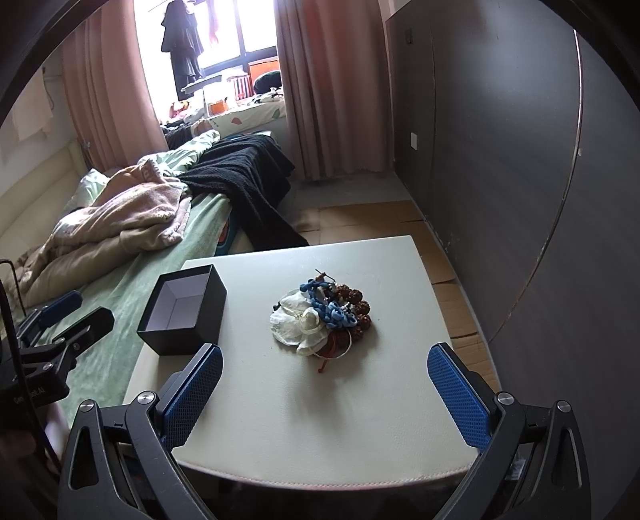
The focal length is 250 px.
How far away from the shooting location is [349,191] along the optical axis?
1517mm

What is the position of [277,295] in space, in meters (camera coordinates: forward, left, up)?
(0.355, 0.067, -0.029)

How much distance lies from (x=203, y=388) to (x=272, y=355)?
20.7cm

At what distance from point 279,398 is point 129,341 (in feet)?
0.973

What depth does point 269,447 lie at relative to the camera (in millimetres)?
199

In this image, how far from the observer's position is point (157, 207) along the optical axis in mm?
530

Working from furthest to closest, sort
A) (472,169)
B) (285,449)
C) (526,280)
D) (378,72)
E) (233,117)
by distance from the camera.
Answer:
(233,117) > (378,72) > (472,169) > (526,280) > (285,449)

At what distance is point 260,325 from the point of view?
31.8 cm

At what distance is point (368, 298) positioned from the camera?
0.325m

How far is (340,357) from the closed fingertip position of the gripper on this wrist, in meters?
0.152

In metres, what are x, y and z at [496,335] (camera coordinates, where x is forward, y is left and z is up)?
(0.610, -0.534, -0.186)

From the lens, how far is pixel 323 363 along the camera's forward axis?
0.263 metres

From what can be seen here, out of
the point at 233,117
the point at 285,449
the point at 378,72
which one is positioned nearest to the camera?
the point at 285,449

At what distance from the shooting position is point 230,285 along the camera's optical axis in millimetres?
381

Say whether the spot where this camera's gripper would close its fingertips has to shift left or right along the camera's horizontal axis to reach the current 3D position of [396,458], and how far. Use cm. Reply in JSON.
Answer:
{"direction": "right", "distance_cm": 6.7}

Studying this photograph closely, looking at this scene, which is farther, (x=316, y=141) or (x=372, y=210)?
(x=316, y=141)

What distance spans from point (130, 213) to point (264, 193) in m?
0.673

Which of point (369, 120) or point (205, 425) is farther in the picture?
point (369, 120)

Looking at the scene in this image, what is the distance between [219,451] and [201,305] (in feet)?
0.575

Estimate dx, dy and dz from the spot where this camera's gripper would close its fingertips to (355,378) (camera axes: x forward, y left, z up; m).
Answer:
(0.119, -0.034, -0.074)

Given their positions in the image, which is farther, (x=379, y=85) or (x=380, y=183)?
(x=380, y=183)

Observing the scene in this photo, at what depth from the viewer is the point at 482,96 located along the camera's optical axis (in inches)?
18.17

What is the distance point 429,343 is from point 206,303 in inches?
11.02

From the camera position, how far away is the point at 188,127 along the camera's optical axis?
1.403 m

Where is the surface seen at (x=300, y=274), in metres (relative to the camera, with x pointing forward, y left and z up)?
(0.378, 0.035, 0.001)

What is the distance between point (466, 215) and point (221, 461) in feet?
3.065

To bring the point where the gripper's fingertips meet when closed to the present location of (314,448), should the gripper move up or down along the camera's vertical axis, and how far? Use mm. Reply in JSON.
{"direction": "down", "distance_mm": 131}
